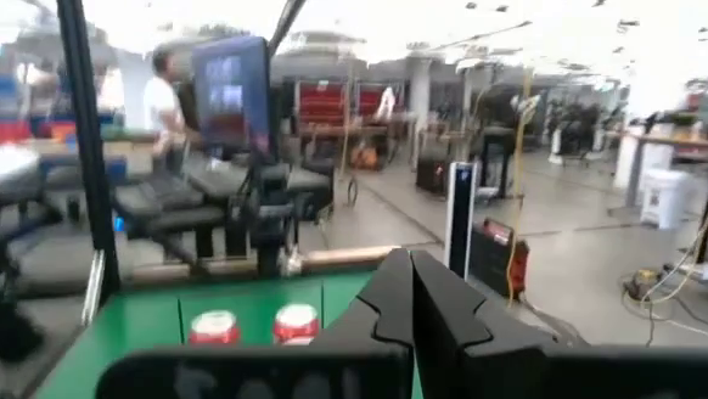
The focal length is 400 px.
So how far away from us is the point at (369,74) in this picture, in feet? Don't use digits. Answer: Sixteen feet.
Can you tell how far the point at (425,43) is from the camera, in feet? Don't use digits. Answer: Sixteen feet.
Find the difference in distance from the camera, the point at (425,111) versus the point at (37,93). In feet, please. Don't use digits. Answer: Six feet.
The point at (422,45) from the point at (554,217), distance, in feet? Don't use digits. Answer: Eight feet.
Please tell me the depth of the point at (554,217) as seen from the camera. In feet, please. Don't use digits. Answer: Fourteen feet.
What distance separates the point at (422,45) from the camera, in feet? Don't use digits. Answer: Sixteen feet.
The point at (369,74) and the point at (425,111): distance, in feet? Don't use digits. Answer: Three feet.
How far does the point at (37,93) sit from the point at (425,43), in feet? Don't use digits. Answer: Thirteen feet.
